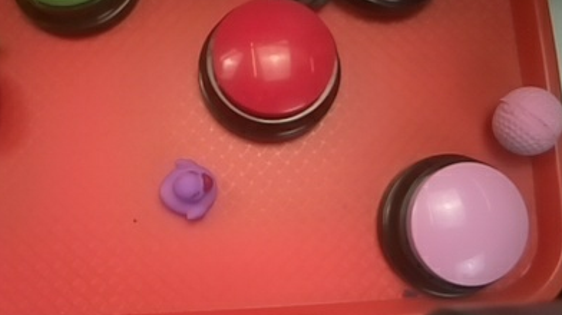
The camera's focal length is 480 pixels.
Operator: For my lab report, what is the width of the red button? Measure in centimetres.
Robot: 7 cm.
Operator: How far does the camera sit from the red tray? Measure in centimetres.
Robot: 28 cm.
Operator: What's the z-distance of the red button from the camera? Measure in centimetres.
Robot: 26 cm.
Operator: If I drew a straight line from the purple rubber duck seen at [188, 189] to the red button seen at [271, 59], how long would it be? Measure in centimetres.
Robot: 9 cm.
